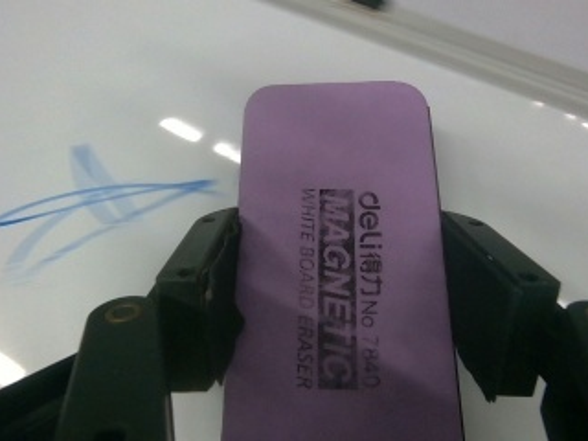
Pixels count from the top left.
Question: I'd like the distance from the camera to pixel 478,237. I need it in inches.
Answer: 3.1 inches.

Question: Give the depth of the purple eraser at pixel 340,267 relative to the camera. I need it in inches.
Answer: 3.3 inches.

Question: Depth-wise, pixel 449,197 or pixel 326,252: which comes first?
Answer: Pixel 326,252.

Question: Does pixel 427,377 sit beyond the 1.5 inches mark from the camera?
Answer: Yes.

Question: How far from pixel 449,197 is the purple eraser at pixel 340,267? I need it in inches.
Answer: 2.5 inches.

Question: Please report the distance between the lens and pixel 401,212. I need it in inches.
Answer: 3.4 inches.

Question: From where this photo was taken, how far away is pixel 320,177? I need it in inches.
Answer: 3.5 inches.

